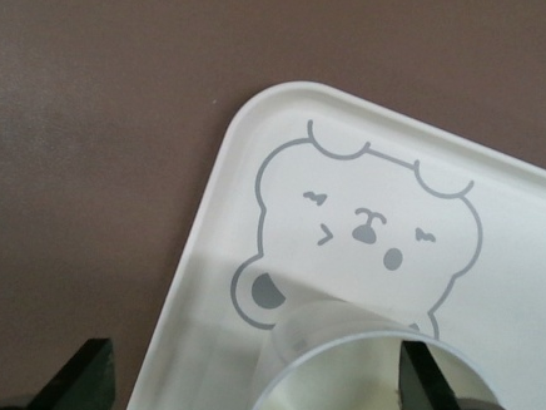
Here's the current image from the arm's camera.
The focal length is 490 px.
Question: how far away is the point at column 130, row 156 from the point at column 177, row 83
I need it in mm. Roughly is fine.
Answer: 37 millimeters

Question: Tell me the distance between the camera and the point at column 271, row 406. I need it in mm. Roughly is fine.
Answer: 205 millimeters

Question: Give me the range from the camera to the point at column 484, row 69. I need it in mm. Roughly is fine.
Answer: 213 millimeters

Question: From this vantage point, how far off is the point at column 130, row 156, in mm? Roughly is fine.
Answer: 206 millimeters

